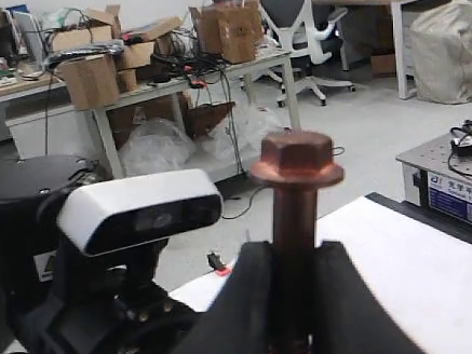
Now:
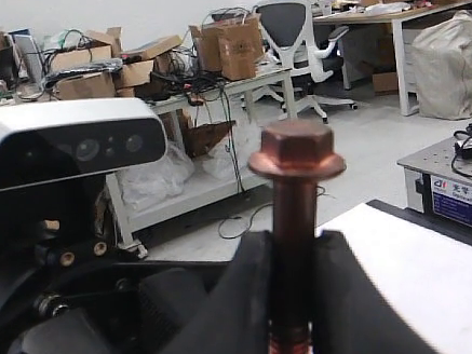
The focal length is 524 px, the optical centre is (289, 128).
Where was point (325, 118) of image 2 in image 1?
[324, 100]
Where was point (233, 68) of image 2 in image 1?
[233, 51]
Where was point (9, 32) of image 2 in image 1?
[6, 8]
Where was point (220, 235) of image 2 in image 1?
[220, 216]
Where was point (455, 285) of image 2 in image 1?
[448, 280]
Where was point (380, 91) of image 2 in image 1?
[378, 73]
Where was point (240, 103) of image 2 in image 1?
[239, 83]
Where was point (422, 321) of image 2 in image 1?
[418, 314]
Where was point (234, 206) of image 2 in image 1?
[234, 187]
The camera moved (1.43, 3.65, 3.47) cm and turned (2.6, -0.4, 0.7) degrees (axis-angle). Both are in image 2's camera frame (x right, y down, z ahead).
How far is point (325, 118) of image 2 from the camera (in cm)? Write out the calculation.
In image 1: (324, 100)
Lens distortion: small
Corrected for the turn = (324, 100) rotated by (-2.6, 0.4, -0.7) degrees = (327, 123)
Parallax in y = 123 − 118 = 5 px, too small to triangulate
Depth by eye ≈ 424.3 cm
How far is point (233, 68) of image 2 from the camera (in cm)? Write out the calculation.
In image 1: (233, 51)
Lens distortion: small
Corrected for the turn = (233, 51) rotated by (-2.6, 0.4, -0.7) degrees = (236, 76)
Parallax in y = 76 − 68 = 8 px, too small to triangulate
Depth by eye ≈ 276.7 cm
